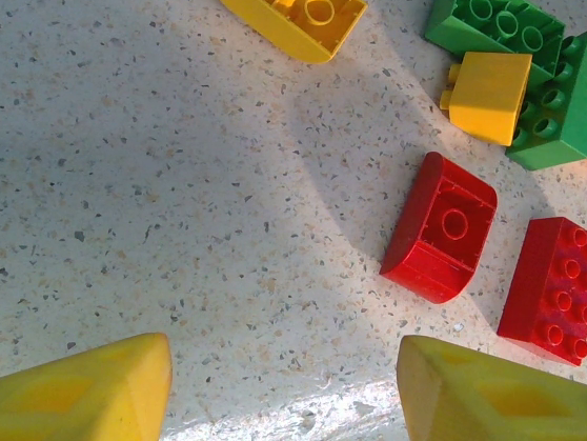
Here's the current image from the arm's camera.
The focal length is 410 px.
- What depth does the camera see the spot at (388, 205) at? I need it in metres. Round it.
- 0.19 m
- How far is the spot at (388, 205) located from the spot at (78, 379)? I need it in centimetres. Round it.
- 15 cm
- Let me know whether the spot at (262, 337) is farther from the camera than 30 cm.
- no
